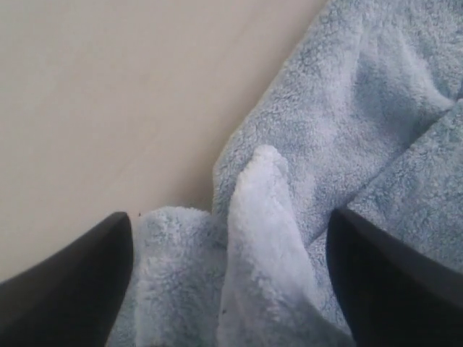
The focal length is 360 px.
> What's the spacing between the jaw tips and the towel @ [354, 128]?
10.1cm.
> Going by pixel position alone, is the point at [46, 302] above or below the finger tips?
Below.
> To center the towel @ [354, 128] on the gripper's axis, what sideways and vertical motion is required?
6.2cm to the right, 2.1cm up.
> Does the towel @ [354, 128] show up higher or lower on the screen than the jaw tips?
Higher.
